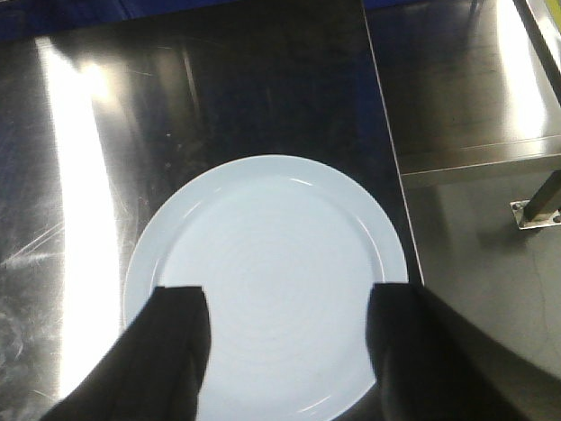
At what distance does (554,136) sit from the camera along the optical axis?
782 millimetres

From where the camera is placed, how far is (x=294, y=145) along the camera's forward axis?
0.358 m

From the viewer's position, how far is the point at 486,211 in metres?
1.154

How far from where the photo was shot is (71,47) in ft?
1.488

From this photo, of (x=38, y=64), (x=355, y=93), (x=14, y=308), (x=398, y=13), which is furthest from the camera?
(x=398, y=13)

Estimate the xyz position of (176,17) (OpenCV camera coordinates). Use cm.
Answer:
(-10.6, -19.6, 45.0)

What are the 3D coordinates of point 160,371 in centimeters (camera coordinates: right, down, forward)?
(-2.1, 2.9, 8.2)

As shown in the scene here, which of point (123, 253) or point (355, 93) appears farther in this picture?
point (355, 93)

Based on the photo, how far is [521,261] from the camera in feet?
3.555

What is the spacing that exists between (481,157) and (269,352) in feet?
2.114

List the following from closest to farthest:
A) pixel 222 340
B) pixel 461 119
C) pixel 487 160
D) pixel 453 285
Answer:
1. pixel 222 340
2. pixel 487 160
3. pixel 461 119
4. pixel 453 285

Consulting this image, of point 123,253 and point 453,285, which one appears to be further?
point 453,285

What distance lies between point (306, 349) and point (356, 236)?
82 mm

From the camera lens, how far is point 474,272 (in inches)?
43.10

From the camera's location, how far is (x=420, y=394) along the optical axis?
0.248 ft

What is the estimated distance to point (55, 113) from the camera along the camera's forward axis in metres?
0.414

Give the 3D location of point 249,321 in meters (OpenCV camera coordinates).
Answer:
(-0.020, 0.072, 0.297)

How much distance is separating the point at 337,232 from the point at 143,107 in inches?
8.45

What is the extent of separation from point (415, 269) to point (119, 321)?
20.5 centimetres

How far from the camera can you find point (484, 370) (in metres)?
0.076

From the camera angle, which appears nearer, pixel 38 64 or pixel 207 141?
pixel 207 141

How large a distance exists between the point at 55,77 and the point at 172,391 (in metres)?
0.441

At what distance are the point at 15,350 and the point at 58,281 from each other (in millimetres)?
52
